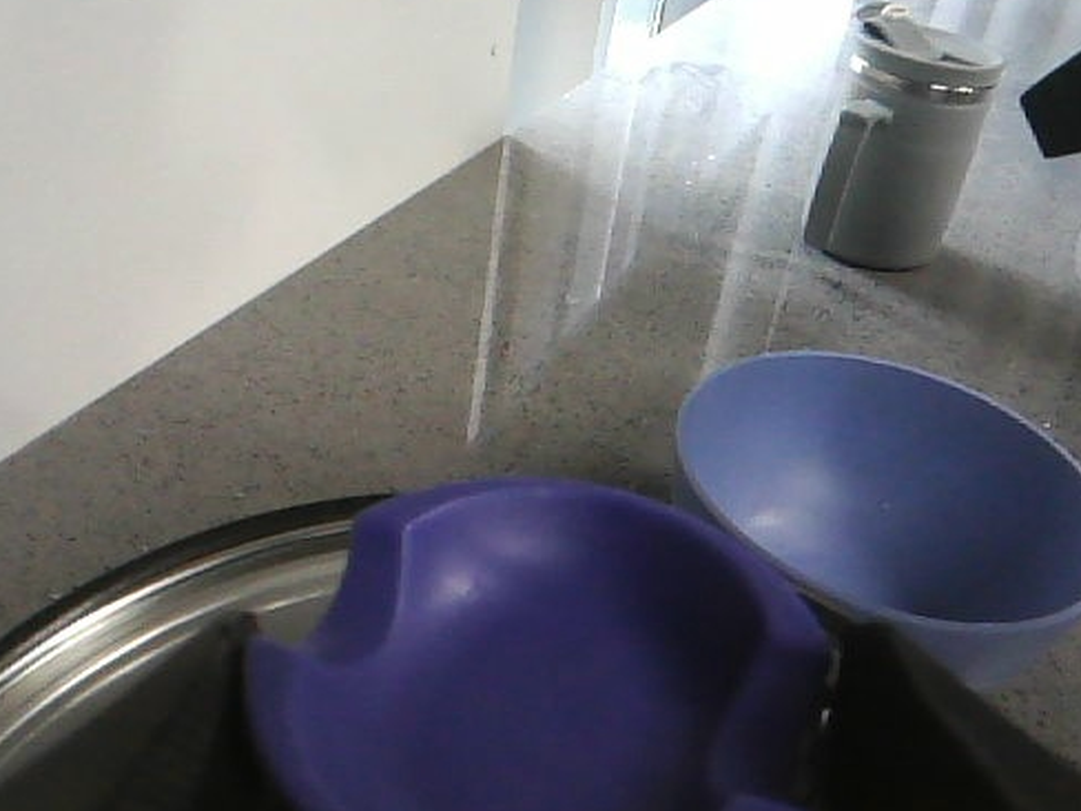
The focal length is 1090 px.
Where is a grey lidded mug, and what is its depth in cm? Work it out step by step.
Position in the image: (904, 138)
Edge pixels: (873, 268), (932, 28)
Apparent span = sqrt((932 - 873)^2 + (268 - 28)^2) = 247 px
True span: about 14.3 cm
Depth = focal length * true span / apparent span = 1090 * 14.3 / 247 = 63.1 cm
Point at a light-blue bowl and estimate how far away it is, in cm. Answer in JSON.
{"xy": [891, 486], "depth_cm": 44.3}
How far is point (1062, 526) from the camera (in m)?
0.382
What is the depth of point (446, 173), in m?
0.684
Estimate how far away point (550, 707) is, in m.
0.118
